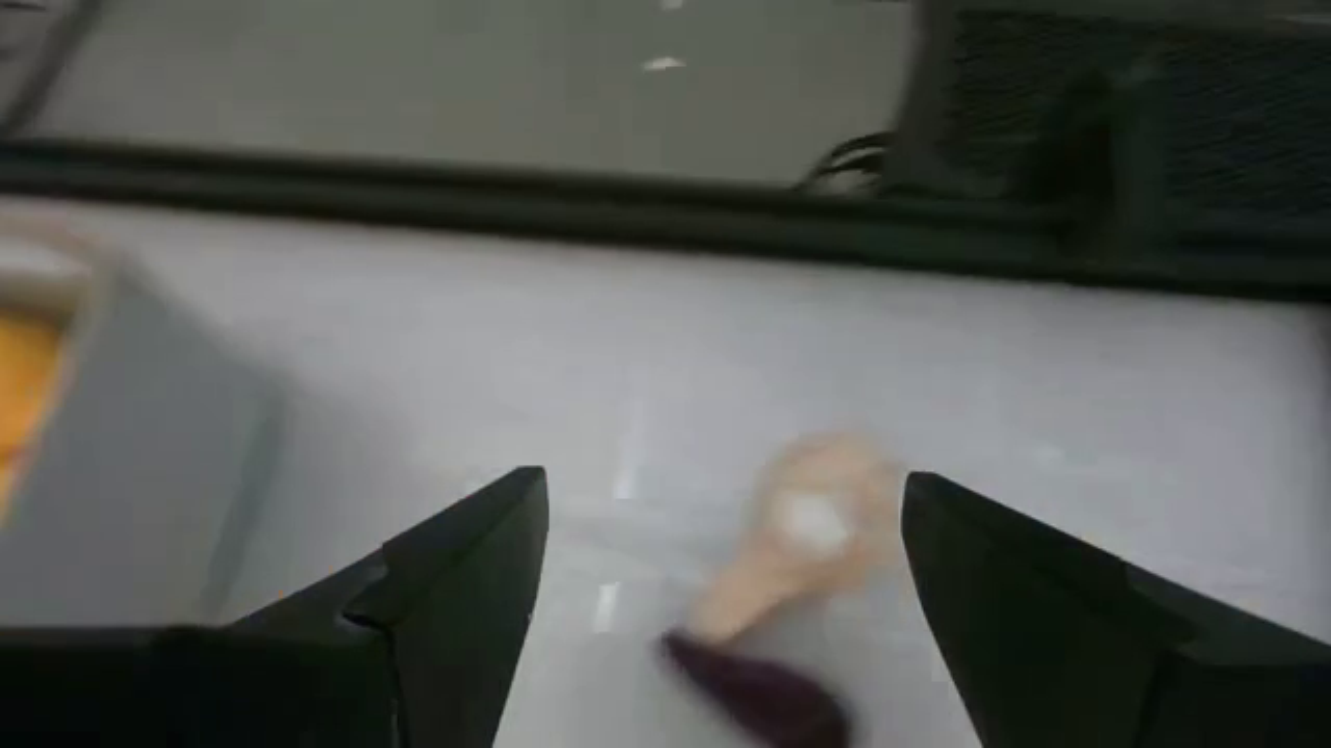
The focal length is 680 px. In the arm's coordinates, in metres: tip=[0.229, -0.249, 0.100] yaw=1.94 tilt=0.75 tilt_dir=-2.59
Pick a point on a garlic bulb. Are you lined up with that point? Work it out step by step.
Garlic bulb: at (812, 520)
Where the gripper would land, going straight down: (760, 553)
Gap right in the image ≈ 0.014 m
Gap up in the image ≈ 0.006 m
Image right, in the arm's axes = (cos(yaw), sin(yaw)) = (cos(1.94), sin(1.94)) = (-0.361, 0.933)
Image up, in the arm's axes = (-sin(yaw), cos(yaw)) = (-0.933, -0.361)
Move = gap right × image right + gap up × image up = 0.014 × (-0.361, 0.933) + 0.006 × (-0.933, -0.361) = (-0.011, 0.011) m
Target = tip + move = (0.229, -0.249) + (-0.011, 0.011) = (0.218, -0.238) m
Distance to move = √((-0.011)² + 0.011²) = 0.016 m
Lined up (within 0.02 m)? 0.016 < 0.02, so yes
